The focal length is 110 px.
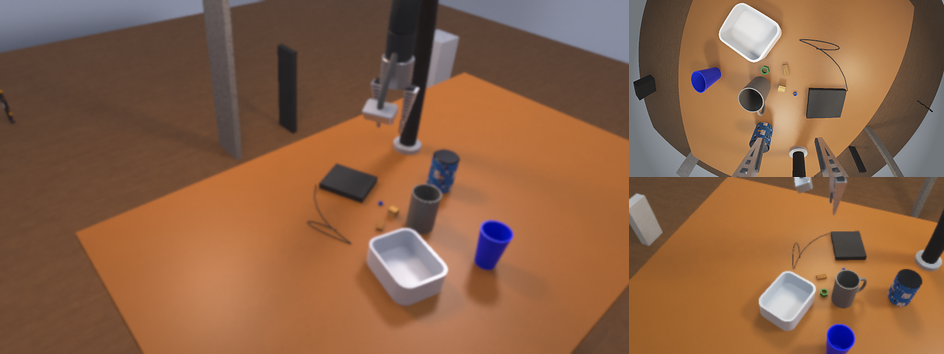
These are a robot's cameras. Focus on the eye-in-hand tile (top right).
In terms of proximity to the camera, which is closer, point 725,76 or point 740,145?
point 725,76

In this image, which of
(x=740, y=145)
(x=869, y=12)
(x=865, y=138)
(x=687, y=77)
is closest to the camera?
(x=869, y=12)

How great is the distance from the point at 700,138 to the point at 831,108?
773 millimetres

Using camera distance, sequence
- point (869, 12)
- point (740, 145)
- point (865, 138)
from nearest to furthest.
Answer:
1. point (869, 12)
2. point (740, 145)
3. point (865, 138)

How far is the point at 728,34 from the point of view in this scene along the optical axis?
316 millimetres

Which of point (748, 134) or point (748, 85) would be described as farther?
point (748, 134)

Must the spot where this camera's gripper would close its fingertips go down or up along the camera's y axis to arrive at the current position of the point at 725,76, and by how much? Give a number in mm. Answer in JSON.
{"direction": "up", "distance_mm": 90}

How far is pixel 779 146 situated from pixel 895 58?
668mm

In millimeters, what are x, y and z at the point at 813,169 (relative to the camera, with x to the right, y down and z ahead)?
(173, 515, 583)

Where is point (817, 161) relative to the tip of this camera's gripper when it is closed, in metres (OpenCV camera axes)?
(0.173, 0.375, 0.452)

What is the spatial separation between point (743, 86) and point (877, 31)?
0.545 m

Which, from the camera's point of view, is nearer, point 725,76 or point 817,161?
point 725,76

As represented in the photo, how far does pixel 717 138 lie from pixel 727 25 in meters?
0.565

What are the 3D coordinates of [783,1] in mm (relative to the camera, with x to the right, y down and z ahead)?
(-8, -271, 286)

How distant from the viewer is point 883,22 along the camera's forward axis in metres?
0.276

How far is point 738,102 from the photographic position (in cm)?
42.1

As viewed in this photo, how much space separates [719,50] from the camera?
34.8cm

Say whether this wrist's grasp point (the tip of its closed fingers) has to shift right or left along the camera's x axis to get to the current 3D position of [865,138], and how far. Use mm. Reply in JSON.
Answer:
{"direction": "right", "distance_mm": 1540}

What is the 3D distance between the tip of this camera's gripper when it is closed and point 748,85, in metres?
0.230

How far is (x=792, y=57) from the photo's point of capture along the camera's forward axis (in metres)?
0.352

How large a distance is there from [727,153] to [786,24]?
741 mm

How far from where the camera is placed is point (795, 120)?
1.439ft

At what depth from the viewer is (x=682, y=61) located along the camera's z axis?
0.362m

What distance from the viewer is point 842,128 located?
45.0 centimetres

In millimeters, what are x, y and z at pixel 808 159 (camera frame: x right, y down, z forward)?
(117, 385, 535)

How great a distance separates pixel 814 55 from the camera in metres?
0.347

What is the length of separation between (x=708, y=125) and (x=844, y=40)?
712 mm
